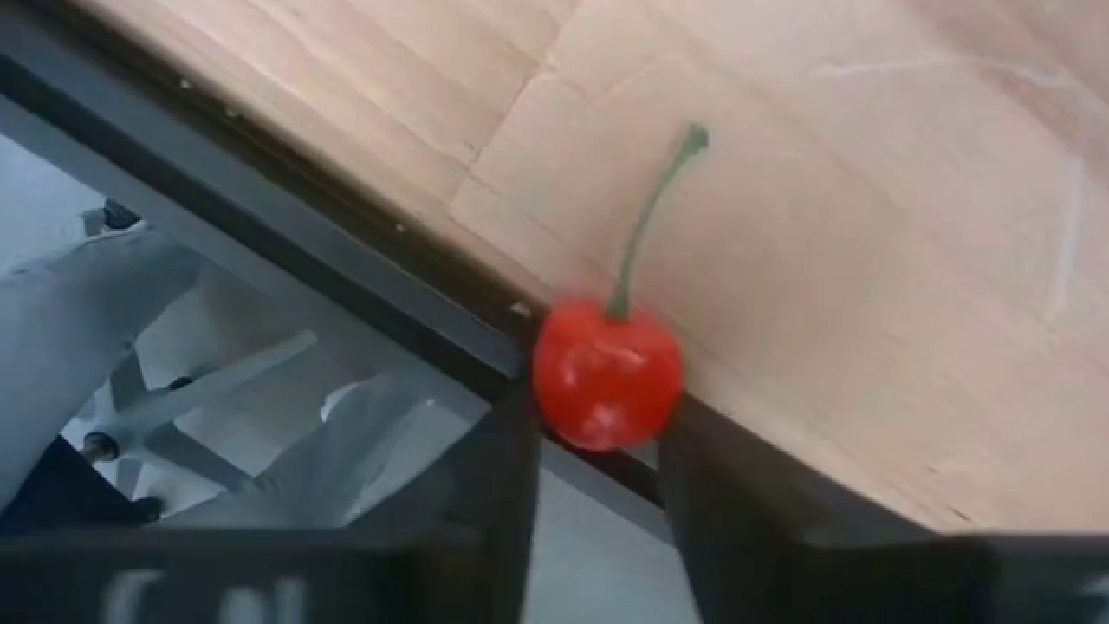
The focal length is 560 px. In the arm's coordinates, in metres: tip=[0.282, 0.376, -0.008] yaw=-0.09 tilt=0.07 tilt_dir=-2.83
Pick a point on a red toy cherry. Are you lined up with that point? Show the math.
Red toy cherry: pixel (605, 368)
Where the gripper would land: (606, 405)
Error right in the picture ≈ 0.000 m
Error up in the picture ≈ 0.013 m
Picture right, in the arm's axes = (cos(yaw), sin(yaw)) = (cos(-0.09), sin(-0.09)) = (0.996, -0.090)
Picture up, in the arm's axes = (-sin(yaw), cos(yaw)) = (0.090, 0.996)
Move = error right × picture right + error up × picture up = 0.000 × (0.996, -0.090) + 0.013 × (0.090, 0.996) = (0.001, 0.013) m
New position = tip + move = (0.282, 0.376) + (0.001, 0.013) = (0.283, 0.389) m
Distance to move = √(0.001² + 0.013²) = 0.013 m
Lined up (within 0.02 m)? 0.013 < 0.02, so yes
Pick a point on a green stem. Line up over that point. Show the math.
Green stem: pixel (688, 146)
Where the gripper would land: (606, 405)
Error right in the picture ≈ 0.013 m
Error up in the picture ≈ 0.047 m
Picture right, in the arm's axes = (cos(yaw), sin(yaw)) = (cos(-0.09), sin(-0.09)) = (0.996, -0.090)
Picture up, in the arm's axes = (-sin(yaw), cos(yaw)) = (0.090, 0.996)
Move = error right × picture right + error up × picture up = 0.013 × (0.996, -0.090) + 0.047 × (0.090, 0.996) = (0.017, 0.046) m
New position = tip + move = (0.282, 0.376) + (0.017, 0.046) = (0.299, 0.422) m
Distance to move = √(0.017² + 0.046²) = 0.049 m
Lined up to begin with (within 0.02 m)? 0.049 ≥ 0.02, so no
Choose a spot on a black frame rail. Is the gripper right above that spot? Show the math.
Black frame rail: pixel (331, 245)
Where the gripper would land: (606, 405)
Error right in the picture ≈ -0.051 m
Error up in the picture ≈ 0.030 m
Picture right, in the arm's axes = (cos(yaw), sin(yaw)) = (cos(-0.09), sin(-0.09)) = (0.996, -0.090)
Picture up, in the arm's axes = (-sin(yaw), cos(yaw)) = (0.090, 0.996)
Move = error right × picture right + error up × picture up = -0.051 × (0.996, -0.090) + 0.030 × (0.090, 0.996) = (-0.048, 0.034) m
New position = tip + move = (0.282, 0.376) + (-0.048, 0.034) = (0.234, 0.410) m
Distance to move = √((-0.048)² + 0.034²) = 0.059 m
Lined up (within 0.02 m)? 0.059 ≥ 0.02, so no
